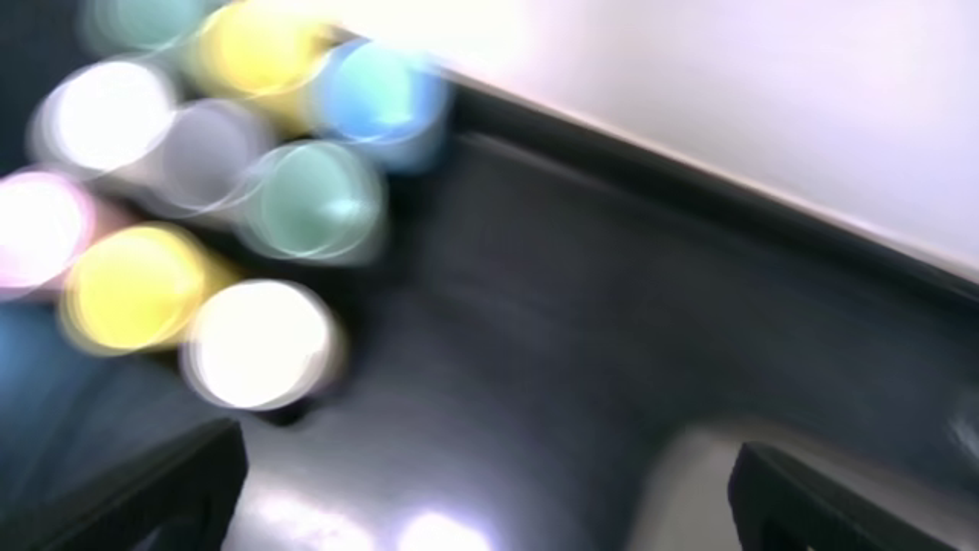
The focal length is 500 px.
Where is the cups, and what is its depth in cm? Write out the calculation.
Pixel: (262, 340)
Opposite edges: (263, 279), (263, 410)
Apparent span = 410 - 279 = 131 px
True span ≈ 8.3 cm
Distance from the camera = focal length · true span / apparent span = 500 · 8.3 / 131 = 31.7 cm
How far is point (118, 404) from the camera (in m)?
0.38
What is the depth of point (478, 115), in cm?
40.1
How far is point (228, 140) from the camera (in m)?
0.34
